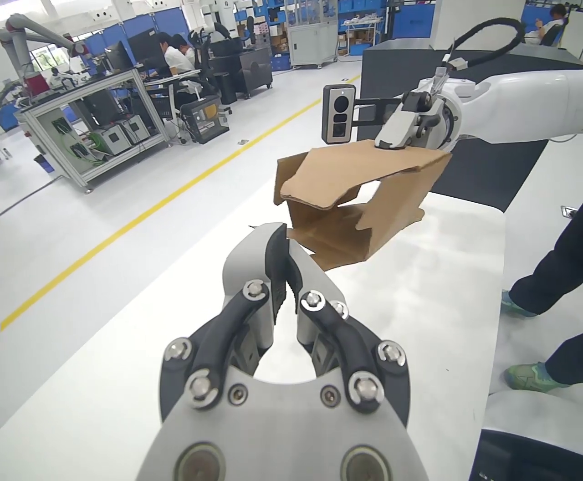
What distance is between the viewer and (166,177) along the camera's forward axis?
2229mm

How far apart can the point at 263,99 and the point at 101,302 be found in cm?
382.8

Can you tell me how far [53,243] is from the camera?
5.821ft

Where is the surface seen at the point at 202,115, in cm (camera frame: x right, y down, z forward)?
(-101.9, -157.3, 264.0)

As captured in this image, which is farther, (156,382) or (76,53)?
(76,53)

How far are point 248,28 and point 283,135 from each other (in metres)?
2.874

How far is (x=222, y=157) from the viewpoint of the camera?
7.687ft

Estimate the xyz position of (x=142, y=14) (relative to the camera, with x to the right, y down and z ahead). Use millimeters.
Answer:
(-3471, -5590, 4753)

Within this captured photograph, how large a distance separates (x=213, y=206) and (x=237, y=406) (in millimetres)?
1824

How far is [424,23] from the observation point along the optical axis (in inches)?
183.74

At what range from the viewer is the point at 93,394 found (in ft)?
1.097

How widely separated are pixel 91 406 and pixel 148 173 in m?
2.586

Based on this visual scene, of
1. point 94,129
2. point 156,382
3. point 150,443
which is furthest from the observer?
point 94,129

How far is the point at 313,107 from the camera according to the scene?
9.846ft

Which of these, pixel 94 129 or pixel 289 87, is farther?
pixel 289 87

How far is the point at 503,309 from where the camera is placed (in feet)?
3.009

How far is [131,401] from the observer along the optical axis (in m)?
0.323

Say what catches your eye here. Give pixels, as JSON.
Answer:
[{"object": "carton", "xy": [365, 167]}]
